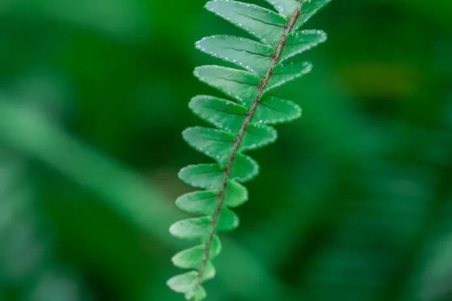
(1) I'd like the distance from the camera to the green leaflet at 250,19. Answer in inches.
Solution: 11.3
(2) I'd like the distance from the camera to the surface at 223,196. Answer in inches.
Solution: 11.3
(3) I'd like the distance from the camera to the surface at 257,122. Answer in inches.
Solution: 11.2
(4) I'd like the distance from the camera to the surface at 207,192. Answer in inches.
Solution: 11.3
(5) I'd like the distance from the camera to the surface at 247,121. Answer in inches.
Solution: 11.3
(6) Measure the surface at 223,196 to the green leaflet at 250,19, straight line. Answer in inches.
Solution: 1.9
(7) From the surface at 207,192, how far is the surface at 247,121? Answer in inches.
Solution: 0.9
